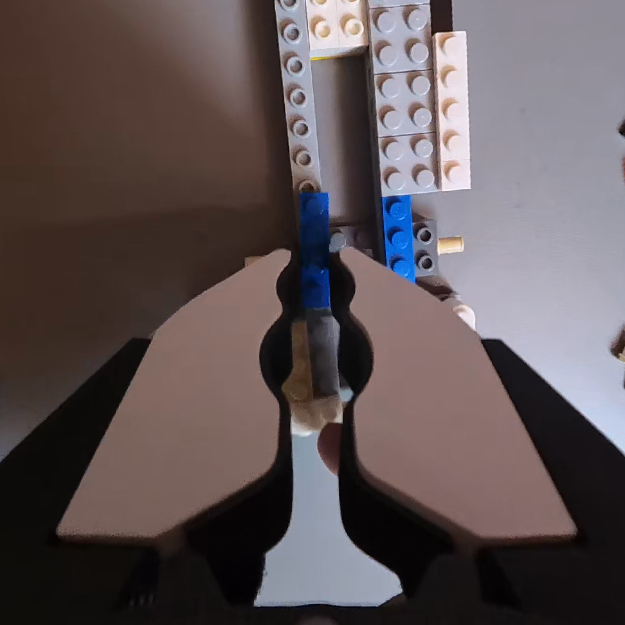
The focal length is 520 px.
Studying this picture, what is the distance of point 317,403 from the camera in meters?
0.15

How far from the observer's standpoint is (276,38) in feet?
0.47

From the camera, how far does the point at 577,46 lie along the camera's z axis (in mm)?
149

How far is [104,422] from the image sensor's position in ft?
0.26

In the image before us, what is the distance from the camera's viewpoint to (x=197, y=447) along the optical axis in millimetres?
76

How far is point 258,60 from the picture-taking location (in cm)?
14.6

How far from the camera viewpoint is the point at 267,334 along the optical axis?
9.7 cm

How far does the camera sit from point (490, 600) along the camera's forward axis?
6.3 centimetres

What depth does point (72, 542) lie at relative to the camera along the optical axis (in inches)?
2.55

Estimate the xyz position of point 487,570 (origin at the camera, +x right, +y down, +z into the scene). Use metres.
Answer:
(0.021, 0.030, 0.063)
